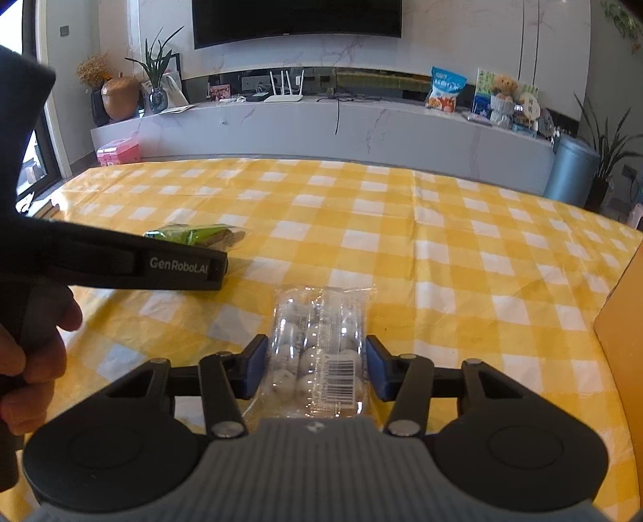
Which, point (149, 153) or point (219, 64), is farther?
point (149, 153)

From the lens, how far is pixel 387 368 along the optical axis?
0.096 m

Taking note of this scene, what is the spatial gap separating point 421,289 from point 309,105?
1401 millimetres

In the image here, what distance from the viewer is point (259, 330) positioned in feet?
0.591

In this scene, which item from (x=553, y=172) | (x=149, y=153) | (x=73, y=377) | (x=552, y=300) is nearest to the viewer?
(x=73, y=377)

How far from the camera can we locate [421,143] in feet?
4.325

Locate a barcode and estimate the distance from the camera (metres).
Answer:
(338, 382), 0.120 metres

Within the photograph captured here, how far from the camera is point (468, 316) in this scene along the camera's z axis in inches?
7.31

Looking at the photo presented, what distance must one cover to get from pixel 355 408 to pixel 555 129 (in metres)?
1.874

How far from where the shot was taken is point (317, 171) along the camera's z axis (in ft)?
1.200

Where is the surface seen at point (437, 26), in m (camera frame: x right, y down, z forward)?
(0.619, -1.268, 1.067)

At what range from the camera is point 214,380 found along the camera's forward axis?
0.077m

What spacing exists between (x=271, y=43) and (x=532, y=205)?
5.477 feet

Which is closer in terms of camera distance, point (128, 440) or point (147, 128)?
point (128, 440)

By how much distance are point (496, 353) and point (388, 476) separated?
0.510 feet

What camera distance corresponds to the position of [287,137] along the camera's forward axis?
4.792ft

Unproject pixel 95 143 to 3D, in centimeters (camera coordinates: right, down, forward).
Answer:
(-175.3, -101.3, 173.7)

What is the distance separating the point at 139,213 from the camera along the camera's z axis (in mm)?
301
